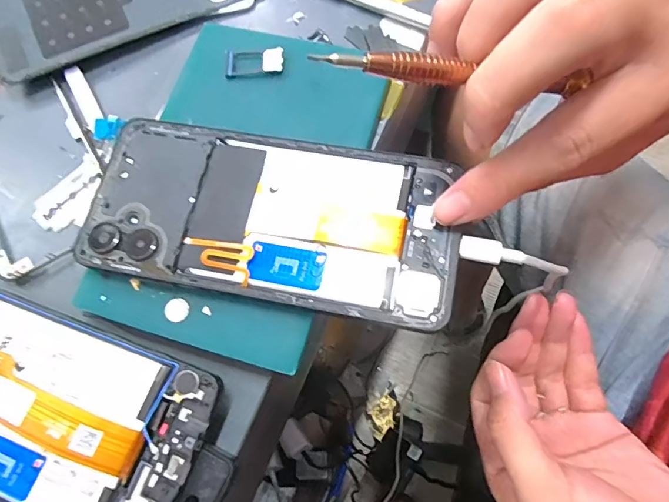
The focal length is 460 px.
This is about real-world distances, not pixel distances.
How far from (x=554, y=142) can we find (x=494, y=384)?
0.463 feet

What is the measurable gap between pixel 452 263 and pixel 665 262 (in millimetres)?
325

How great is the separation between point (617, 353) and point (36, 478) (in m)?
0.44

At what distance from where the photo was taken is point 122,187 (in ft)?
0.70

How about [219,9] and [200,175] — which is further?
[219,9]

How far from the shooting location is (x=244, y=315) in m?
0.20

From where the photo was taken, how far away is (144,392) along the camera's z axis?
185 millimetres

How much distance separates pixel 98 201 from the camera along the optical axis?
0.696ft

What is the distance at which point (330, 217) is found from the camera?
0.20 m

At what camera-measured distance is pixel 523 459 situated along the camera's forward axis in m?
0.23

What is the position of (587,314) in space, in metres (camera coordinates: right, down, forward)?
(0.238, 0.060, 0.433)

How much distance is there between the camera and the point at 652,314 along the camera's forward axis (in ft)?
1.34

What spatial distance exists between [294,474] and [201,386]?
503 mm

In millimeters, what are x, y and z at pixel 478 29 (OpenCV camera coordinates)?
(48, -74, 154)

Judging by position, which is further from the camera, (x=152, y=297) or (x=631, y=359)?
(x=631, y=359)

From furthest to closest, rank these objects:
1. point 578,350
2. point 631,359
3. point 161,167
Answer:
point 631,359
point 578,350
point 161,167

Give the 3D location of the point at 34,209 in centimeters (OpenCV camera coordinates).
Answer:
(-15.7, -2.2, 24.1)

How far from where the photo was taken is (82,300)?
0.21 m

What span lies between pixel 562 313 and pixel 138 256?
221mm

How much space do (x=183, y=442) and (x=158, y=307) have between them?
58mm

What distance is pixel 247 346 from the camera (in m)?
0.20

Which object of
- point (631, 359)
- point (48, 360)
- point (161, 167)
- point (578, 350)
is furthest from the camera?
point (631, 359)
